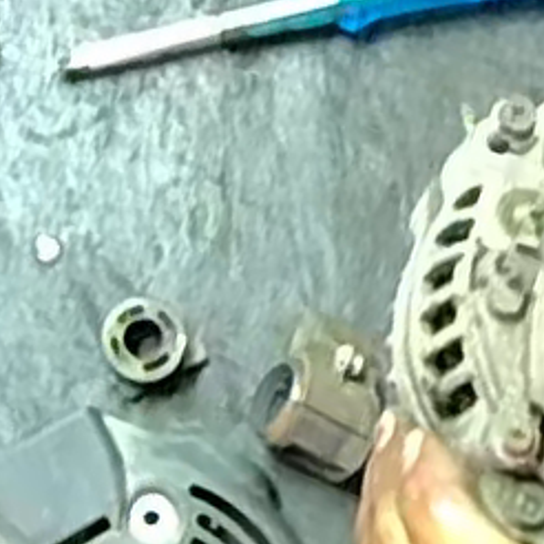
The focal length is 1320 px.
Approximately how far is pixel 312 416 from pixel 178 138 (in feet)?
0.344

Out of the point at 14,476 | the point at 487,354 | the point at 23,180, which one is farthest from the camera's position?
the point at 23,180

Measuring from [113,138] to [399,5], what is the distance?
10.4 cm

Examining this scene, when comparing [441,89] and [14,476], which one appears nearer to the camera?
[14,476]

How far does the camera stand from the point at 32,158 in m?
0.427

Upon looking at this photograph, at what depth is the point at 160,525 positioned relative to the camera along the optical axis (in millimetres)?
382

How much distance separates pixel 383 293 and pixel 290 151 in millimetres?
55

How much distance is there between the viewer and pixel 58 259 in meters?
0.419

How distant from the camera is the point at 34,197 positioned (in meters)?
0.424

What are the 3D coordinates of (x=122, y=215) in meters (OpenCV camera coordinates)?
(-0.048, -0.018, 0.425)

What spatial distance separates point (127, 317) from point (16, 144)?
0.073m

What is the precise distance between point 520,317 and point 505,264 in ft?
0.038

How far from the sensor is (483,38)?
1.479 ft

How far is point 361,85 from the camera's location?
443 mm

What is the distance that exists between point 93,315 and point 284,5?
119 mm

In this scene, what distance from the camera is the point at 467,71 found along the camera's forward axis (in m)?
0.448

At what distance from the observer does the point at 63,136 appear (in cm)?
42.9

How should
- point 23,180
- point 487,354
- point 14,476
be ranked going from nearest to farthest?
point 487,354, point 14,476, point 23,180

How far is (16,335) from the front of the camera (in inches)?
16.28

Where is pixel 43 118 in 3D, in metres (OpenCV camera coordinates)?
(-0.075, -0.051, 0.430)

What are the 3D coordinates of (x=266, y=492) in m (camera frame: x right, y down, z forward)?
(-0.002, 0.064, 0.394)

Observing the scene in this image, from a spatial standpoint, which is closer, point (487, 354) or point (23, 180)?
point (487, 354)
